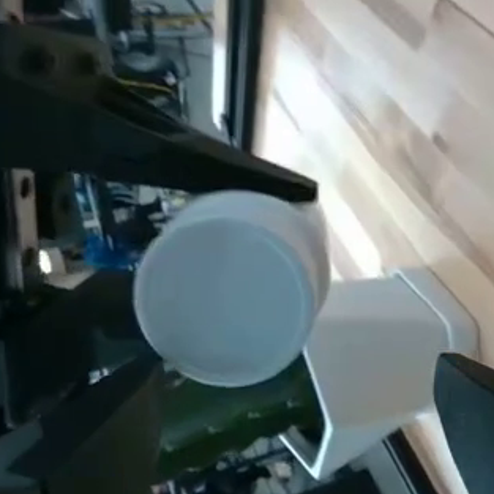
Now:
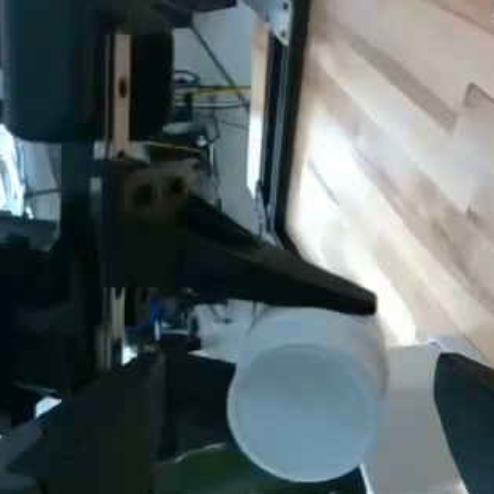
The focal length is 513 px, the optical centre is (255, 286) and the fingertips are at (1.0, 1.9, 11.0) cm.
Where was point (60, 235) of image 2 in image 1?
out of view
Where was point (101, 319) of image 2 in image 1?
[6, 224]
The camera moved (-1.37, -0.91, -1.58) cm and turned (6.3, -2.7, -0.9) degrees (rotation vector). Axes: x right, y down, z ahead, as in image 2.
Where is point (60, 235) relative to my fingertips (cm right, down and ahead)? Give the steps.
Match in image 1: out of view, so can't triangulate
Depth ≈ 14.3 cm
Right of the camera = (x - centre x) · depth / focal length = (60 - 255) · 14.3 / 513 = -5.4 cm
Down from the camera = (y - centre y) · depth / focal length = (235 - 286) · 14.3 / 513 = -1.4 cm
From the fingertips = (right, down, depth) - fingertips = (-5.4, -1.4, 14.3) - (1.0, 1.9, 11.0) = (-6.4, -3.3, 3.3) cm
Is that point where the fingertips would close? no
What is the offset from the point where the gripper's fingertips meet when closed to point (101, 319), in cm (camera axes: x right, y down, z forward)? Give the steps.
Match in image 1: (6, 224)
Lens distortion: small
With the camera's turn undone = (6, 224) rotated by (-6.3, 2.7, 0.9) degrees = (37, 278)
Shift in x = 37 - 101 = -64 px
Pixels from centre = 37 - 255 = -218 px
Depth = (focal length · move right - pixels from centre · move ahead) / shift = (513 · (-1.37) - (-218) · (-1.58)) / (-64) = (-702.81 - 344.44) / (-64) = -1047.25 / (-64) = 16.4 cm
Right of the camera = (x - centre x) · depth / focal length = (101 - 255) · 16.4 / 513 = -4.9 cm
Down from the camera = (y - centre y) · depth / focal length = (319 - 286) · 16.4 / 513 = 1.1 cm
From the fingertips = (right, down, depth) - fingertips = (-4.9, 1.1, 16.4) - (1.0, 1.9, 11.0) = (-5.9, -0.8, 5.4) cm
Is that point where the fingertips would close? no
